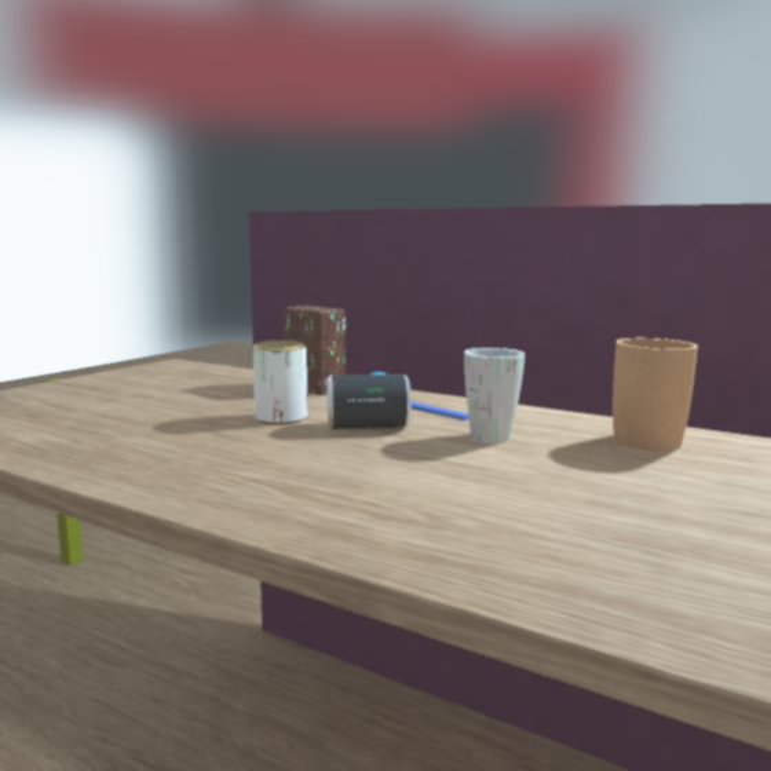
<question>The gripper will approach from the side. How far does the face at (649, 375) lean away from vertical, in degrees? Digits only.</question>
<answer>1</answer>
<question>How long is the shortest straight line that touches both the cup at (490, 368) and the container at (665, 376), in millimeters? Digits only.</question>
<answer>118</answer>
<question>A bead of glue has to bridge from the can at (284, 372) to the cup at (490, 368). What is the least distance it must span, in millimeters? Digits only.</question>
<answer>230</answer>
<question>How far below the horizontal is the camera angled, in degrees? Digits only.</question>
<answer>12</answer>
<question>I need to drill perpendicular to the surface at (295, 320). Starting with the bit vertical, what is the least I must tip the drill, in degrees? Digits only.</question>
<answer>90</answer>
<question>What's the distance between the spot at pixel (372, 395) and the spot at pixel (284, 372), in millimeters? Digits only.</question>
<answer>131</answer>
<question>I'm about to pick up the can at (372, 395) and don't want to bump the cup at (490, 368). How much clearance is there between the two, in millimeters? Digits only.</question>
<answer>75</answer>
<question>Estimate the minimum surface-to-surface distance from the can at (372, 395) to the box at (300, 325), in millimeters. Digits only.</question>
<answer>162</answer>
